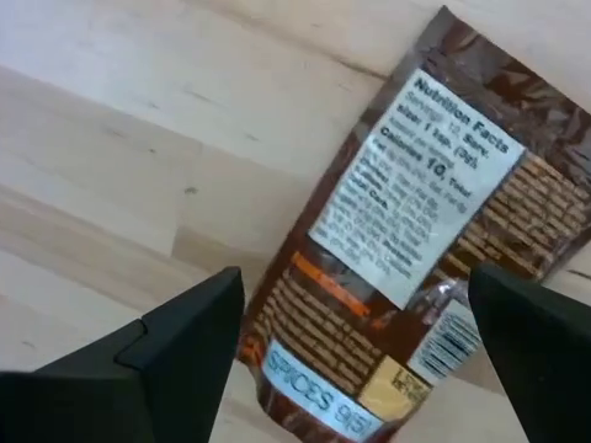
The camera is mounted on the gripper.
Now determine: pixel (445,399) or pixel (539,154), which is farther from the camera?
pixel (445,399)
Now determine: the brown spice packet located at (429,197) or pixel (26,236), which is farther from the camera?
pixel (26,236)
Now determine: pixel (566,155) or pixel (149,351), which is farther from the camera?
pixel (566,155)
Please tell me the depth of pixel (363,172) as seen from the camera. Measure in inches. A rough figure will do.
approx. 5 in
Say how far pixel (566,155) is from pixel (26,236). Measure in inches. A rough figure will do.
approx. 8 in
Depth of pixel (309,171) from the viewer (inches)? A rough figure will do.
approx. 5 in
